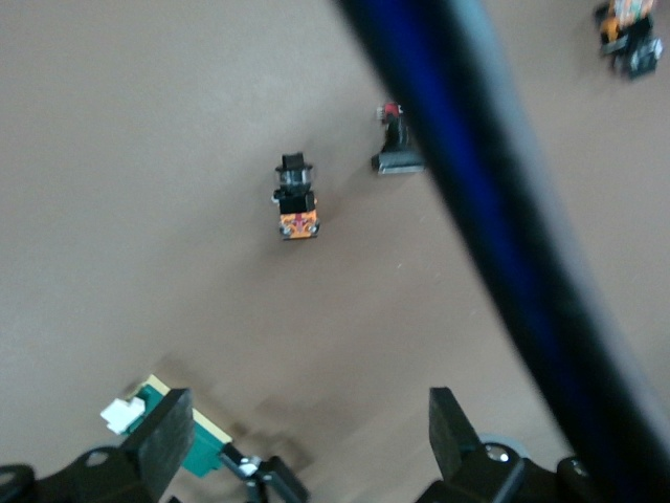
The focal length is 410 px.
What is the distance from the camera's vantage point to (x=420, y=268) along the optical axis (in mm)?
429

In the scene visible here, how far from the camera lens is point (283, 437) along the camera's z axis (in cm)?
47.1

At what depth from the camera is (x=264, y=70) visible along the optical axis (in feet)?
1.18

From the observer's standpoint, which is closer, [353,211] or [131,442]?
[131,442]

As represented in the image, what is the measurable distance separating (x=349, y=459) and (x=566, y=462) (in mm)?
432

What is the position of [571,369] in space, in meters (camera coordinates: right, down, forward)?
(0.073, 0.036, 0.125)

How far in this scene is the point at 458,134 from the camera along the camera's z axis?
133 millimetres

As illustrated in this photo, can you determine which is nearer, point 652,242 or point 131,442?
point 131,442

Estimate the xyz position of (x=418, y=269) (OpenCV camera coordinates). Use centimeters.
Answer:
(8.5, 1.8, 43.0)

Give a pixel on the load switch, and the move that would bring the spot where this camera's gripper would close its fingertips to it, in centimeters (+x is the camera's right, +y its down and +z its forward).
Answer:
[203, 449], offset (-13.2, 15.0, 26.6)

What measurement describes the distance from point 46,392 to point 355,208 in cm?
37.7

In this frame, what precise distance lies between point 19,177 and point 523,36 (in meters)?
0.48

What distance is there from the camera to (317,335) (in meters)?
0.44

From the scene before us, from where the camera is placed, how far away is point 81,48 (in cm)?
34.2

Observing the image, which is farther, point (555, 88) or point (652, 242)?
point (652, 242)

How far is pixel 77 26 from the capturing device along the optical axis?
1.108 ft

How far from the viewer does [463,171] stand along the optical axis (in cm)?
13.3

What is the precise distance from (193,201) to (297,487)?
339 mm
